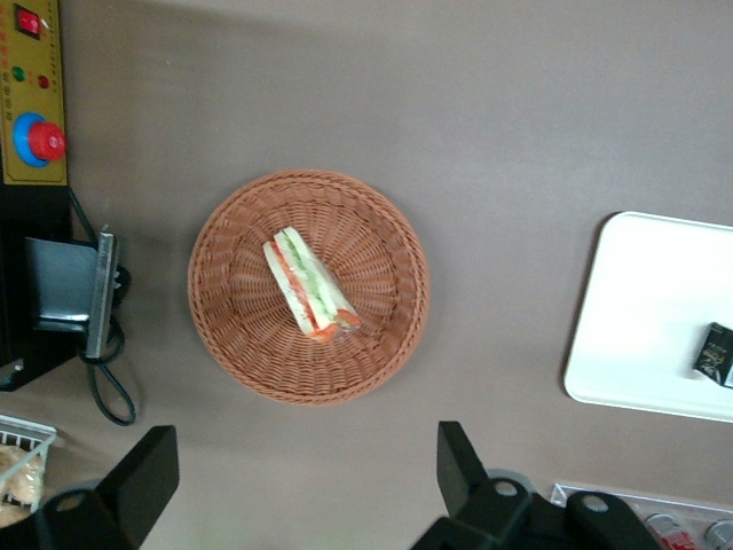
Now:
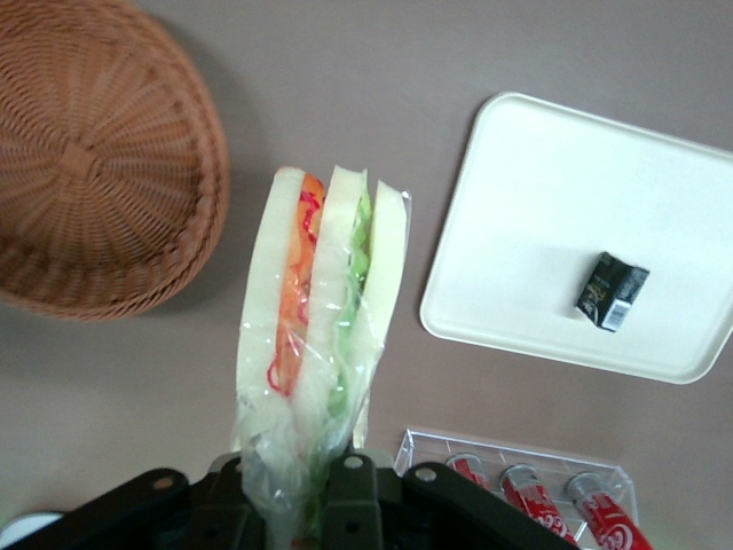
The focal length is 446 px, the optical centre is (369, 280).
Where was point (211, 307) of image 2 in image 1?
[397, 388]
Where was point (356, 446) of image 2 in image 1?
on the gripper
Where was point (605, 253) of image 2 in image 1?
[714, 324]
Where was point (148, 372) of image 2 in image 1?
[345, 443]
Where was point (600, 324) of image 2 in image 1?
[723, 383]
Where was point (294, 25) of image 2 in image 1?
[464, 180]
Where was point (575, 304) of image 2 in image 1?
[693, 367]
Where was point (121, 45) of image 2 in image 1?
[351, 207]
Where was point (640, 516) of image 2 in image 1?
out of view
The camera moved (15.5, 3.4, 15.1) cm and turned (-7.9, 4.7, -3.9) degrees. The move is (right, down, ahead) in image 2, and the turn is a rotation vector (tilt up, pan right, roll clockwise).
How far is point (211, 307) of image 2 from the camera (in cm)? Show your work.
Match in image 1: (397, 388)
Lens distortion: small
Corrected for the turn = (397, 388) rotated by (7.9, -4.7, 3.9) degrees = (355, 325)
Disparity in x = 355 - 211 = 144 px
Pixels from centre = 355 - 369 = -14 px
Depth = (focal length * move right - pixels from centre * move ahead) / disparity = (446 * 15.5 - (-14) * 15.1) / 144 = (6913 - (-211.4)) / 144 = 7124.4 / 144 = 49.5 cm
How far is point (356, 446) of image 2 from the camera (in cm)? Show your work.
Match in image 1: it moves with the camera, so can't triangulate
Estimated depth: about 12.9 cm
